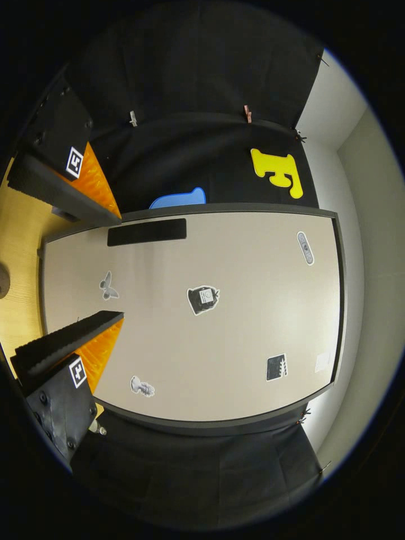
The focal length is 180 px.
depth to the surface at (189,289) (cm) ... 26.6
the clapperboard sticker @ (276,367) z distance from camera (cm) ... 24.4
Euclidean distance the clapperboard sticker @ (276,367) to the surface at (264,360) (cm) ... 3.1
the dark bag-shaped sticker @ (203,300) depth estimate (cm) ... 26.4
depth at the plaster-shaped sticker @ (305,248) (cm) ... 27.4
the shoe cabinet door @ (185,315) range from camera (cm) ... 26.1
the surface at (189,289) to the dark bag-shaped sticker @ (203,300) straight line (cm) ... 2.7
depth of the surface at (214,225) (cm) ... 28.1
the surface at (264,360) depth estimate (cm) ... 24.7
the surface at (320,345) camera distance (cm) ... 24.6
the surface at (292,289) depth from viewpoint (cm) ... 26.3
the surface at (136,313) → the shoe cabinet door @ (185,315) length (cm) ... 8.9
